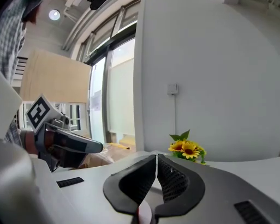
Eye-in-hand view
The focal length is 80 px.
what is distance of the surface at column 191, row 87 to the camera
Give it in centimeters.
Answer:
51.2
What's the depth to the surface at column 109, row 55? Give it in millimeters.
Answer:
1613
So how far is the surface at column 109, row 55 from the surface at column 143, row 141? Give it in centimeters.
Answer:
186.6
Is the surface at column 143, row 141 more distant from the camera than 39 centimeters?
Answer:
yes
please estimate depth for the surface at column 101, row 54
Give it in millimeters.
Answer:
1770
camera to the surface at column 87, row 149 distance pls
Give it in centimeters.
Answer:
15.3
